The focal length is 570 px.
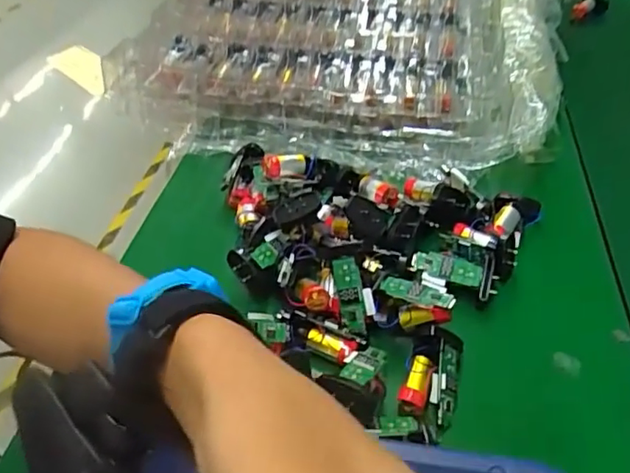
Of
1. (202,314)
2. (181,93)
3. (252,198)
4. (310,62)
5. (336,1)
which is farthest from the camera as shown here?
(336,1)

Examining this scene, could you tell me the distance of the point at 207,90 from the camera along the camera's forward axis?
1.464ft

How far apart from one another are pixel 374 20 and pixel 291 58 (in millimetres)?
127

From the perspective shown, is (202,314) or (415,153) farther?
(415,153)

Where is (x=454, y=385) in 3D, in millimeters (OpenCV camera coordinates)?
(77, 82, 316)

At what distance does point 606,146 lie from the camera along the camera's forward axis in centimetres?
68.0

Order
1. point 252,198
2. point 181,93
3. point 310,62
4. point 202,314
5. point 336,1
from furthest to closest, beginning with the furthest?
point 336,1
point 310,62
point 181,93
point 252,198
point 202,314

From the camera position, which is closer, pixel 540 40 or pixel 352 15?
pixel 540 40

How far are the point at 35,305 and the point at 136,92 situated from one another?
0.751 ft

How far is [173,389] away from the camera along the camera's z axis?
0.201 m

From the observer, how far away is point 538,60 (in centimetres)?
51.5

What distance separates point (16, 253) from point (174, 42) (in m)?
0.281

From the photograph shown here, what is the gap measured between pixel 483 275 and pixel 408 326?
63 millimetres

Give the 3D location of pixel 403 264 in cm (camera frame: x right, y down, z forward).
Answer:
(5.7, 1.7, 36.5)

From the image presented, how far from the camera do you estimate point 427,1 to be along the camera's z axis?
1.921ft

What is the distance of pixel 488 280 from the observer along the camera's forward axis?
35.7cm

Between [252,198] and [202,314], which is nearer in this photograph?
[202,314]

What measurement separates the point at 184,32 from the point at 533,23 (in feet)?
1.120

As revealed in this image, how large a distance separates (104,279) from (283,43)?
0.322 meters

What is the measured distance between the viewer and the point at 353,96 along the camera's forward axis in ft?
1.402

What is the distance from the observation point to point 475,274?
361mm

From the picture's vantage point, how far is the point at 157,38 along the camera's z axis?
0.505 m

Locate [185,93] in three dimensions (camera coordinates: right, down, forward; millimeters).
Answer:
(-106, -118, 458)
